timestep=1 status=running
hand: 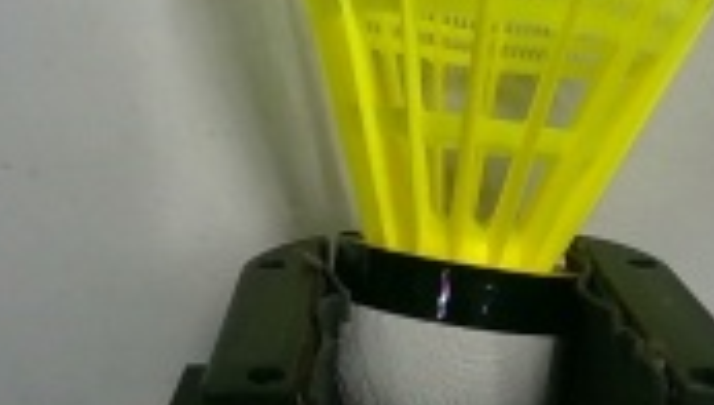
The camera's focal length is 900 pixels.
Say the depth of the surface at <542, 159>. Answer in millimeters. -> 78 mm.
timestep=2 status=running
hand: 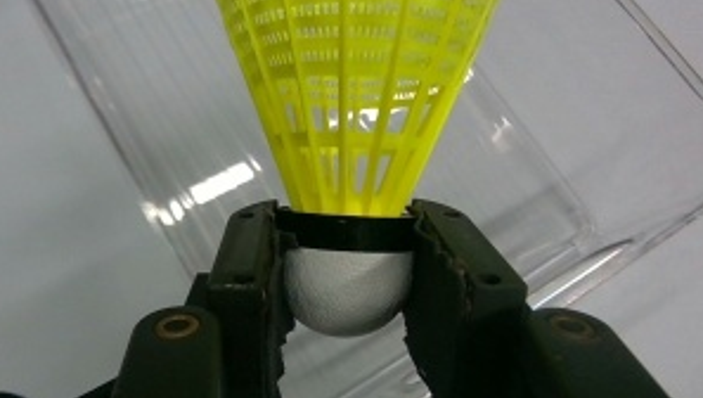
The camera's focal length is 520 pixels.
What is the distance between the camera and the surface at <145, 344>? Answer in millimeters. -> 64 mm.
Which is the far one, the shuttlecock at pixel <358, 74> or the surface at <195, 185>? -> The surface at <195, 185>.
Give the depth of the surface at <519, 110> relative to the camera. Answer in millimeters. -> 243 mm.
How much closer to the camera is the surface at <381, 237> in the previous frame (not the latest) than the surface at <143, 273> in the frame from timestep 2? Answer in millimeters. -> 116 mm.
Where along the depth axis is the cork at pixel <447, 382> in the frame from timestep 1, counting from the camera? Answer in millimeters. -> 81 mm.
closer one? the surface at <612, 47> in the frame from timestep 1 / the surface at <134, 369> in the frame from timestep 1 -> The surface at <612, 47> in the frame from timestep 1.
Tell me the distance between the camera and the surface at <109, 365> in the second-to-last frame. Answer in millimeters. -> 108 mm.
